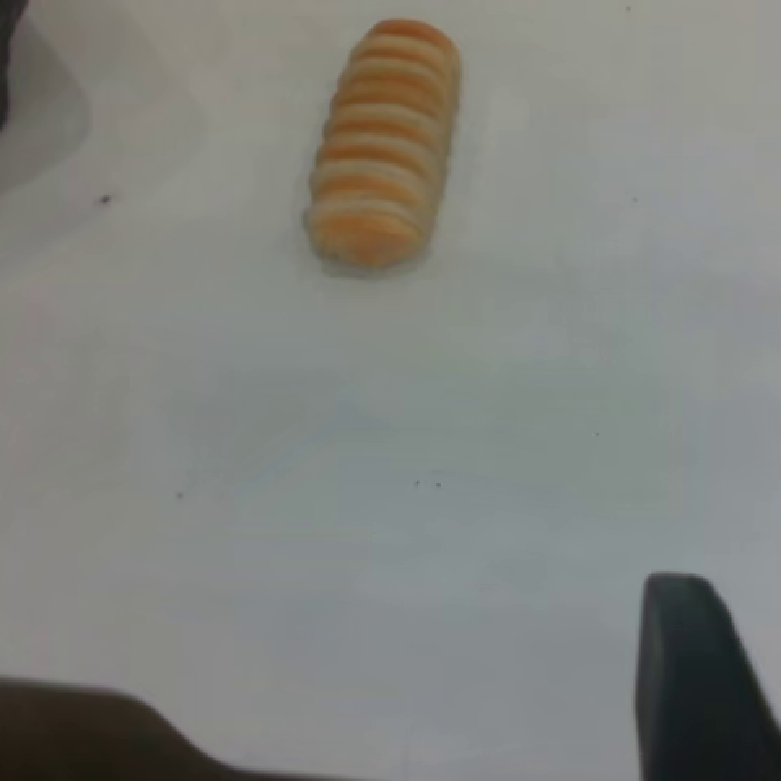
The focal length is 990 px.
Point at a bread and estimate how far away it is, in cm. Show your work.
Pixel: (381, 142)
Edges: (325, 129), (449, 160)
Apparent span = √((449 − 325)² + (160 − 129)²) = 128 px
Actual span ≈ 6.4 cm
Depth = focal length × actual span / apparent span = 990 × 6.4 / 128 = 49.5 cm
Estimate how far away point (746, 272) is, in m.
0.493
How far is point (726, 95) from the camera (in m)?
0.544
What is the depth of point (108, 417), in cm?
45.6
